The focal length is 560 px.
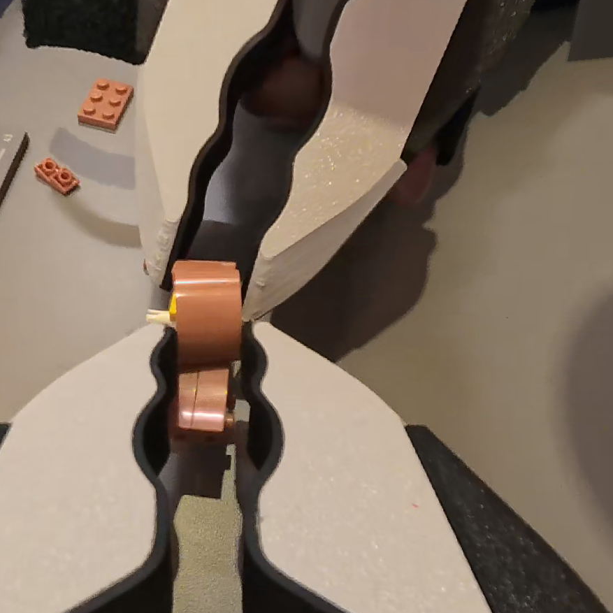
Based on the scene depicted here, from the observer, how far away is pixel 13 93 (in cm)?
23.1

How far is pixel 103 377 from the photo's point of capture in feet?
0.33

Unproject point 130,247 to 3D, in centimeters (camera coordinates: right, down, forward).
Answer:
(-6.6, -2.0, 20.1)

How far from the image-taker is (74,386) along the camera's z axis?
9.6cm

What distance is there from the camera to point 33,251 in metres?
0.19

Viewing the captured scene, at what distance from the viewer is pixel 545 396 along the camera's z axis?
201mm

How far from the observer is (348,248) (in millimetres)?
221

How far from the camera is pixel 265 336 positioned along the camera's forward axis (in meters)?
0.12

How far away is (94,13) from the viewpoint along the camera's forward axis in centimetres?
17.9

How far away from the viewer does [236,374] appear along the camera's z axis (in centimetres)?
17.5

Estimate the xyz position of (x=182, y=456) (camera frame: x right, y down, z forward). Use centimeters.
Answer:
(-3.9, 4.6, 16.2)
